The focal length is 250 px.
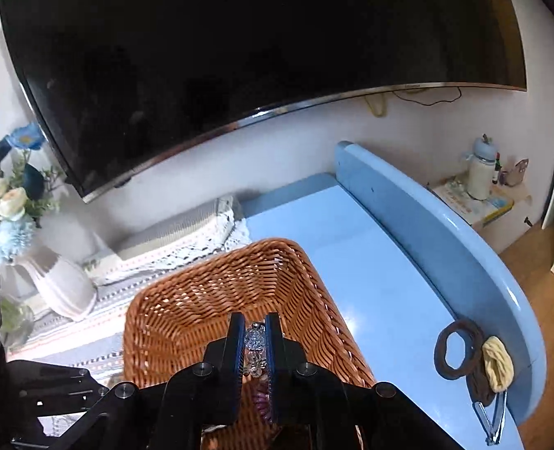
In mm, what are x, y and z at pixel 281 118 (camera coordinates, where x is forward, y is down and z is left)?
(388, -174, -10)

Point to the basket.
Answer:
(200, 298)

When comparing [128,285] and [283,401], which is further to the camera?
[128,285]

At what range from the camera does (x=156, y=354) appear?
0.681ft

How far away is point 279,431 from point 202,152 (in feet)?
1.26

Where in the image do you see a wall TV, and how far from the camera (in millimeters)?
(262, 55), 240 millimeters

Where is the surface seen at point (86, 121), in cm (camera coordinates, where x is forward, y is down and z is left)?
(21.7, -13.0, 21.6)

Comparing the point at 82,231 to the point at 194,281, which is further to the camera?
the point at 82,231

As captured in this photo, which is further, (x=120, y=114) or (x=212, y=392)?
(x=120, y=114)

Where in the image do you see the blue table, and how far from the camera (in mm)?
(323, 228), 354 mm

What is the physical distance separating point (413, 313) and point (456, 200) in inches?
17.44

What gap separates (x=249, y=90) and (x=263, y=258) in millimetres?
189

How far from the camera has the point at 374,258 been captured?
29.0cm

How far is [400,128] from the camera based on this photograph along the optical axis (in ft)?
1.46

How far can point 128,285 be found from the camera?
14.34 inches

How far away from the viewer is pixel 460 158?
1.713 feet

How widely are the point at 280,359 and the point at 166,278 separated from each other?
0.21 m

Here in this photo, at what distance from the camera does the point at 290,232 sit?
36.3 cm

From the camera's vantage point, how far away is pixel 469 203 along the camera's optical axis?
49.8cm

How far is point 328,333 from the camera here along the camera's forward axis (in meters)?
0.17
